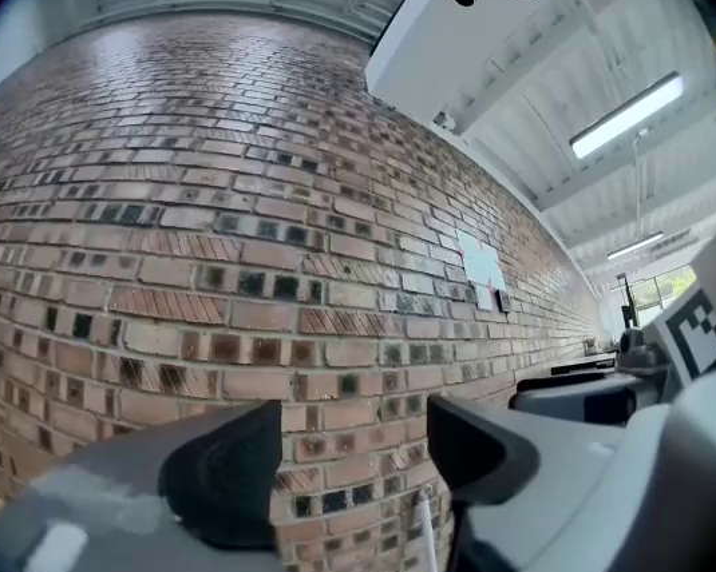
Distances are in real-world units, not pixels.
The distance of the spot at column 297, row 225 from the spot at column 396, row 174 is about 44.7 centimetres.
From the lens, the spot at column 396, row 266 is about 51.9 centimetres away.
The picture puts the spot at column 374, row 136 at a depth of 70.9 centimetres.
